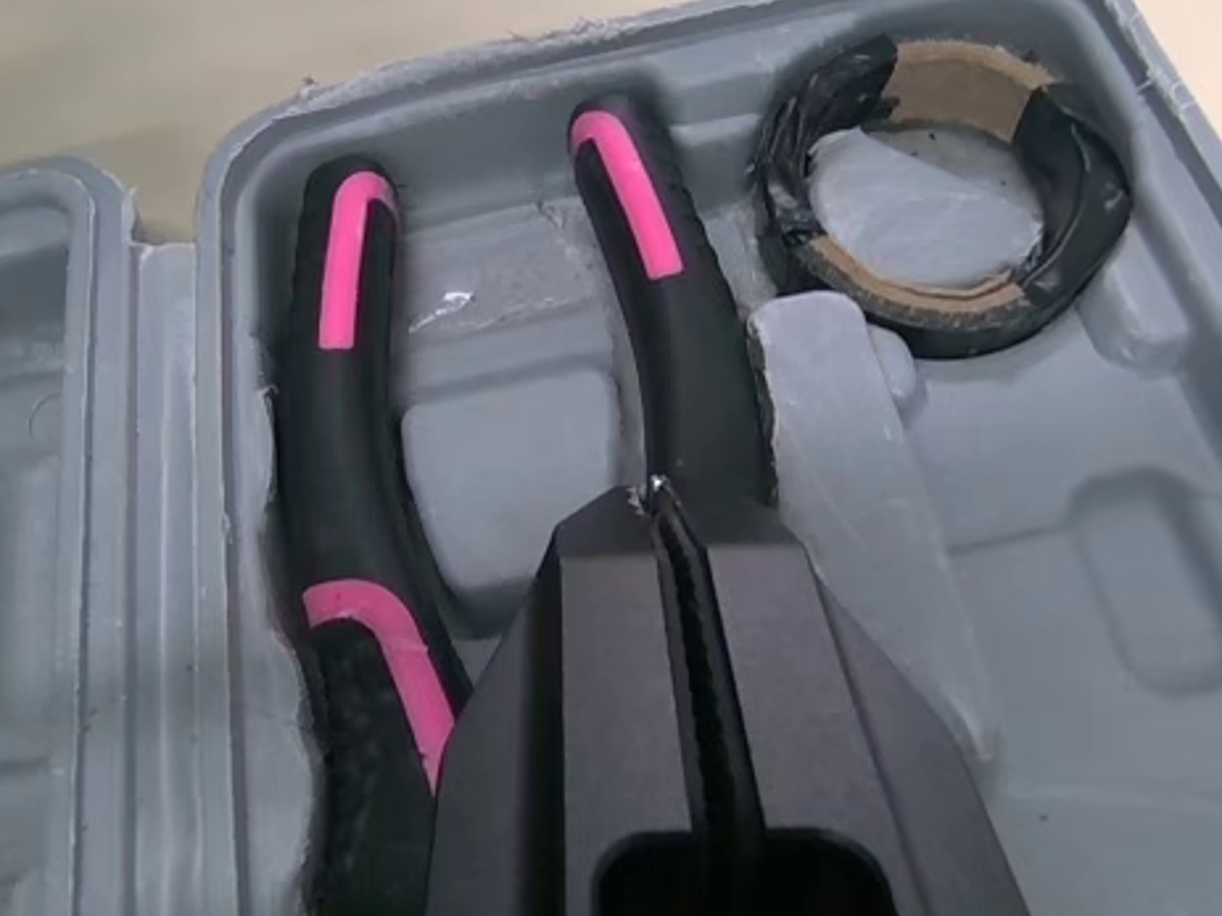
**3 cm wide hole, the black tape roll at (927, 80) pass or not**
No

